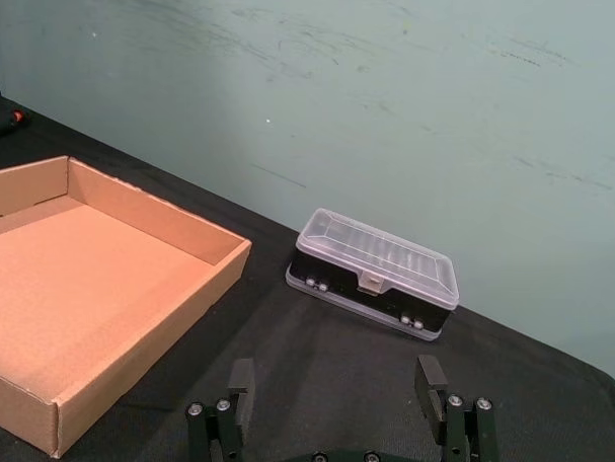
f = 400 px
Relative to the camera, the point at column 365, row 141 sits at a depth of 68.5cm.
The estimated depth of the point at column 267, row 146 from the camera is 74.9cm.
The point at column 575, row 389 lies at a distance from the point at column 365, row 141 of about 46.1cm.
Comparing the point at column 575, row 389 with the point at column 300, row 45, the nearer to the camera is the point at column 575, row 389.
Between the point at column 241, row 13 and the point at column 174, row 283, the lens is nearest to the point at column 174, row 283.
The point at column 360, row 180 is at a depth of 71.3cm.
